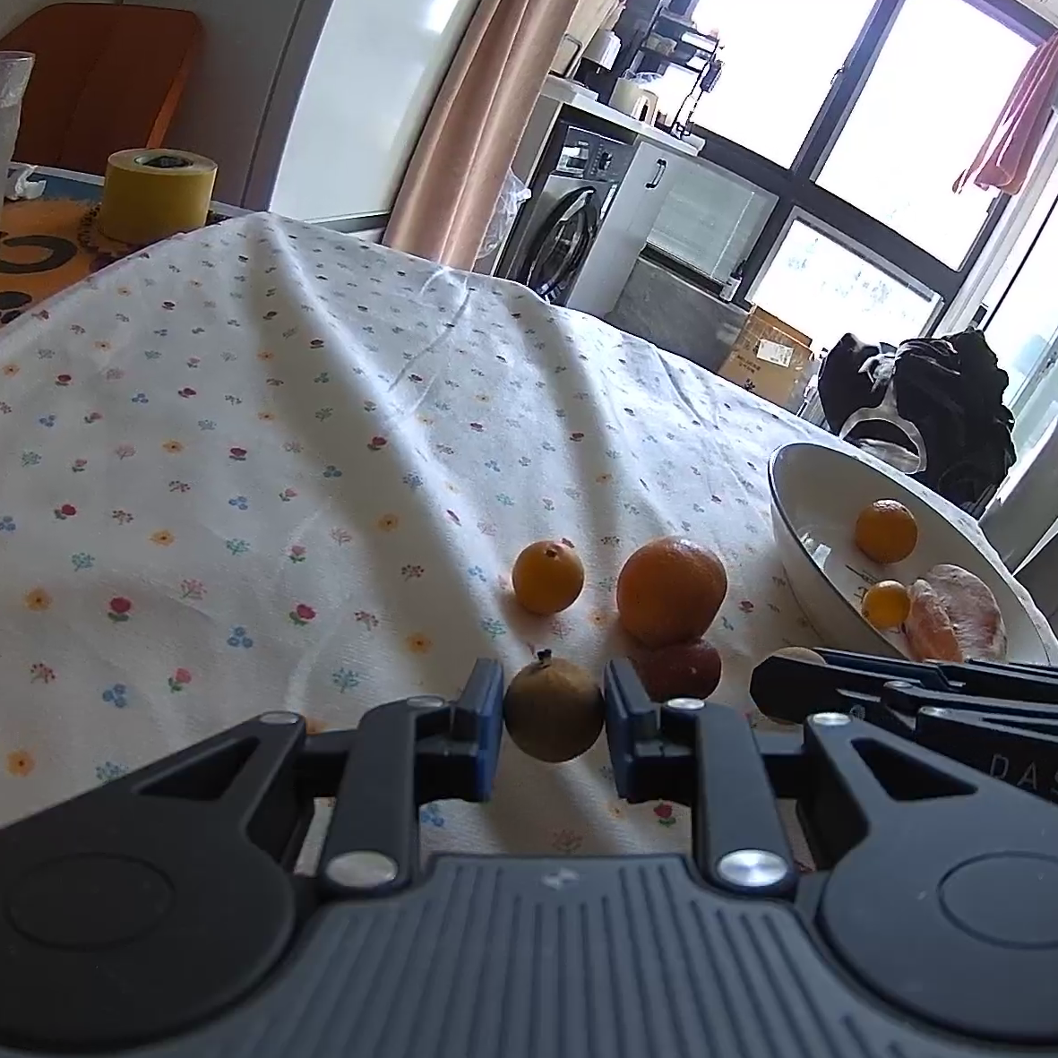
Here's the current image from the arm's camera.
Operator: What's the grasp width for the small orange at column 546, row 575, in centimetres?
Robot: Approx. 2.4 cm
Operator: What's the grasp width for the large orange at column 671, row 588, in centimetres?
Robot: Approx. 3.6 cm
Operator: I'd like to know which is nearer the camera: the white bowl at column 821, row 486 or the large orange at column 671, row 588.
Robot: The large orange
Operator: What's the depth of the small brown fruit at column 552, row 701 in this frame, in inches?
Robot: Approx. 5.0 in
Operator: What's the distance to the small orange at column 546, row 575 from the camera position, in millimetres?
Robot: Approx. 224 mm
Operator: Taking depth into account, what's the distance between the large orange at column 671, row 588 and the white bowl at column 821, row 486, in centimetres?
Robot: Approx. 19.0 cm
